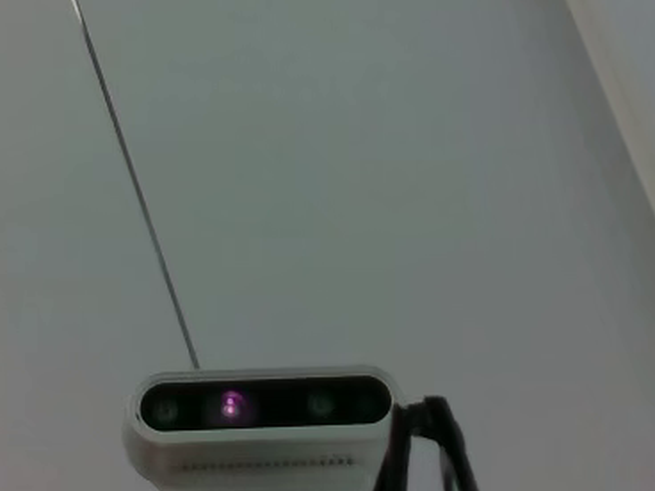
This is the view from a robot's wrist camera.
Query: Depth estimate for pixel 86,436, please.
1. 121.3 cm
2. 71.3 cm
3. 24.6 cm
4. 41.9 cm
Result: 2
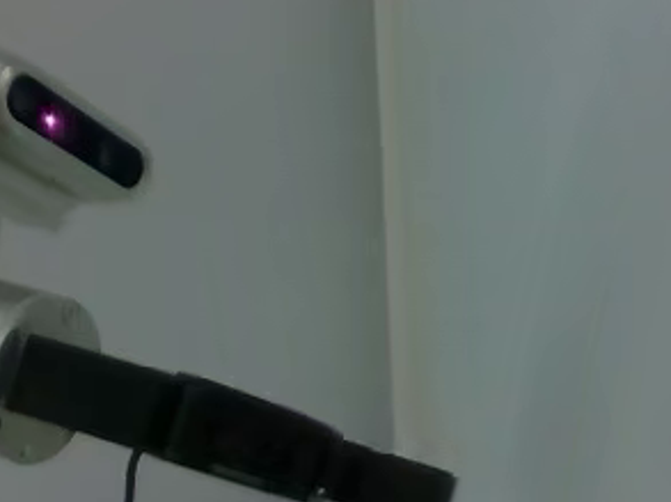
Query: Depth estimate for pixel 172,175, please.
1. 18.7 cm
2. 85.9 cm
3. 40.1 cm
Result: 2
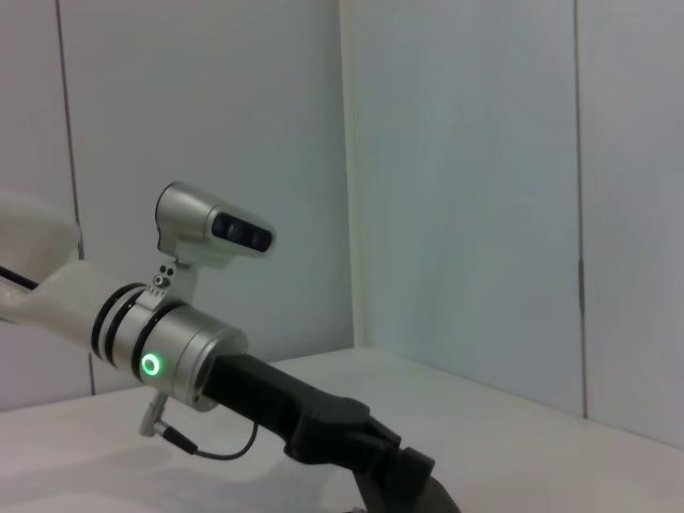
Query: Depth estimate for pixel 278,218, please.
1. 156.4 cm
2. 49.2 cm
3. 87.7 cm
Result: 3
